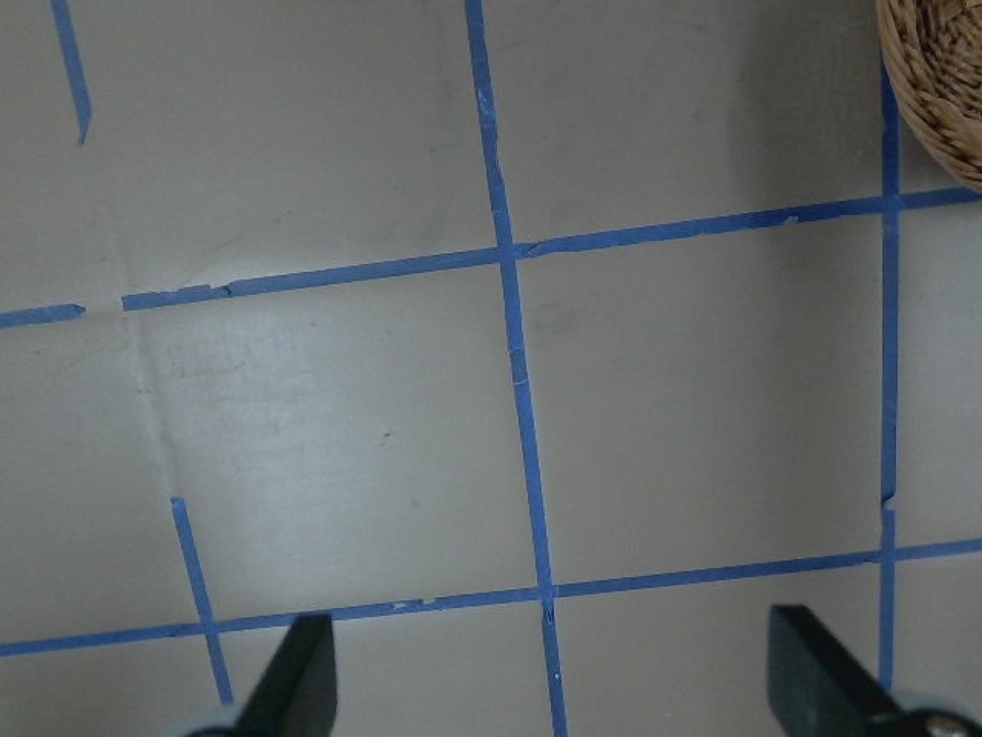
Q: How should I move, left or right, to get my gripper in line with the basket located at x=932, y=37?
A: Right.
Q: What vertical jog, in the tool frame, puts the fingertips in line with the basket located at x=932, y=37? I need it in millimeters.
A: Up by 218 millimeters.
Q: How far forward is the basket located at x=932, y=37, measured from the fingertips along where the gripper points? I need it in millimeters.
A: Around 260 millimeters.
